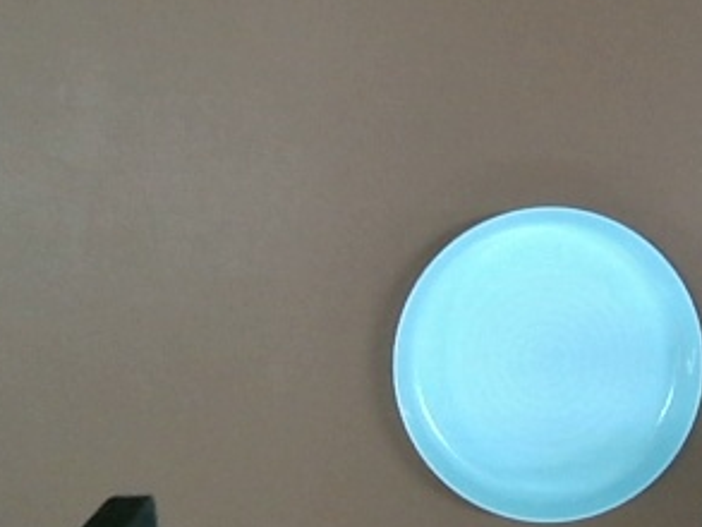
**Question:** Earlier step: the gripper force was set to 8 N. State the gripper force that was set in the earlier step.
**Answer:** 8 N

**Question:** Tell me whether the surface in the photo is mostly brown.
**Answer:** Yes, it's mostly brown.

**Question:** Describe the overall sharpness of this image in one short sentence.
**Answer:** The image is slightly soft and grainy, but the main shapes are clear.

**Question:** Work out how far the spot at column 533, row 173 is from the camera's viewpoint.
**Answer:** approximately 56.3 centimeters

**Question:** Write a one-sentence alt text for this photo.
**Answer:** A round light blue plate rests on a plain brown surface, with a small dark object at the bottom edge.

